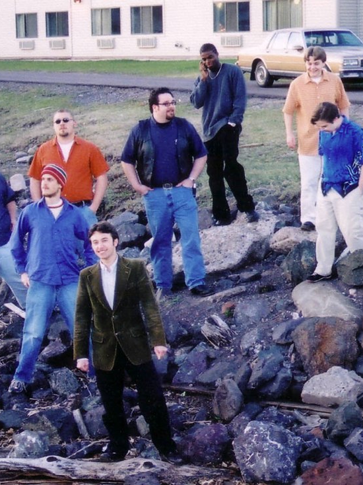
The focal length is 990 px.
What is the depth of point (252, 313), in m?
9.930
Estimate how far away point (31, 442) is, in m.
7.836
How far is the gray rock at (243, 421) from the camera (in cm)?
807.0
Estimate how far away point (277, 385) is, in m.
8.508
